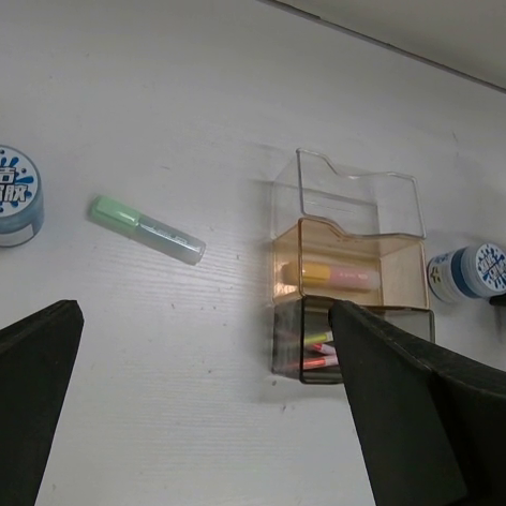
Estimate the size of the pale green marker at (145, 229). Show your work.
True size ≈ 11.6 cm
Opposite edges: (93, 205), (202, 256)
Apparent size = sqrt((202 - 93)^2 + (256 - 205)^2) = 120 px
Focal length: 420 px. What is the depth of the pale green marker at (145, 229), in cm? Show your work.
Distance = focal length * true size / apparent size = 420 * 11.6 / 120 = 40.6 cm
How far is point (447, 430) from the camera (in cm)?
7.5
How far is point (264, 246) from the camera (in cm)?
46.5
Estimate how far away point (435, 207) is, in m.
0.577
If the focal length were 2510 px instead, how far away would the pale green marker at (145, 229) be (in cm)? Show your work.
Distance = focal length * true size / apparent size = 2510 * 11.6 / 120 = 242.6 cm
